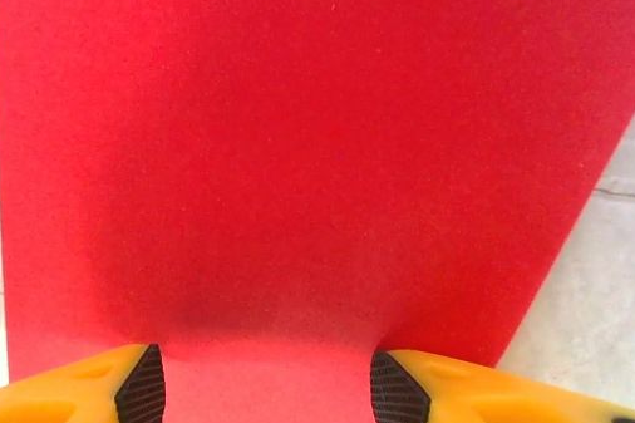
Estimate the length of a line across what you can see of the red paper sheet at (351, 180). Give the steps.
Physical size ≈ 9.9 cm
Endpoints: (0, 180), (595, 180)
Apparent size = 595 − 0 = 595 px
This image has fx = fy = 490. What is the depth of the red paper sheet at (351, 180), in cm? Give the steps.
Depth = focal length × physical size ÷ apparent size = 490 × 9.9 ÷ 595 = 8.2 cm
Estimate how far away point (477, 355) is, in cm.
8.6
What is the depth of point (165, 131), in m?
0.081
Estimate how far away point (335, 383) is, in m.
0.094
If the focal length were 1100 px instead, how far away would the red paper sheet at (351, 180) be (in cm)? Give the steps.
Depth = focal length × physical size ÷ apparent size = 1100 × 9.9 ÷ 595 = 18.3 cm
